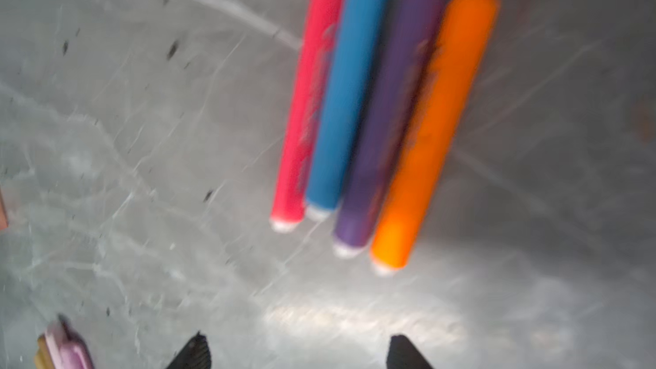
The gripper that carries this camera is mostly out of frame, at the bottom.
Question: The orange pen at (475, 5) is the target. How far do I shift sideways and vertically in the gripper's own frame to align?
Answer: right 5.9 centimeters, then up 9.1 centimeters

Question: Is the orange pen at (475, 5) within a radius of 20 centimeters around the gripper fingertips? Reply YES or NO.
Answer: YES

